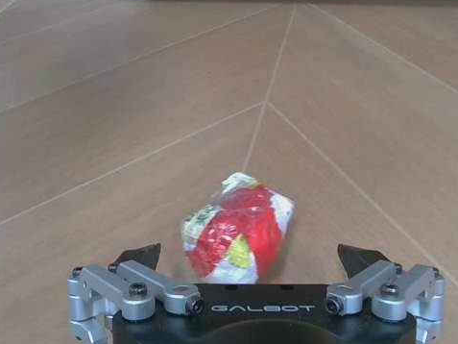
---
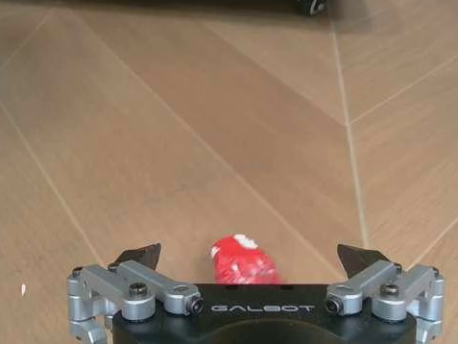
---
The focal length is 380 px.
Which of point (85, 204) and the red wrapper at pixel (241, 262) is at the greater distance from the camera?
point (85, 204)
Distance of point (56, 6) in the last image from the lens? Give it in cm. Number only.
54.1
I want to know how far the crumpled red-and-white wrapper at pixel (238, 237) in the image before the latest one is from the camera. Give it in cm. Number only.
20.1
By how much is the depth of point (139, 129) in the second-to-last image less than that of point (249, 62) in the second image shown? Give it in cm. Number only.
15.4
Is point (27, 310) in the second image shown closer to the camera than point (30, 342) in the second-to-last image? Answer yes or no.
no
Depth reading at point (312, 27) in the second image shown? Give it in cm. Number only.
54.4
